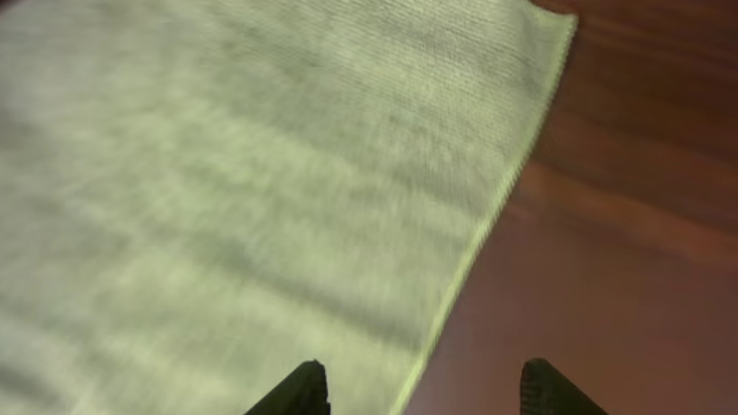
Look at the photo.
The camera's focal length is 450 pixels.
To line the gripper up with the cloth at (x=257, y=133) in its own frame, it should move 7.4 cm to the left and 2.4 cm up.
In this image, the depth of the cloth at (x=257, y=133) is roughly 20.6 cm.
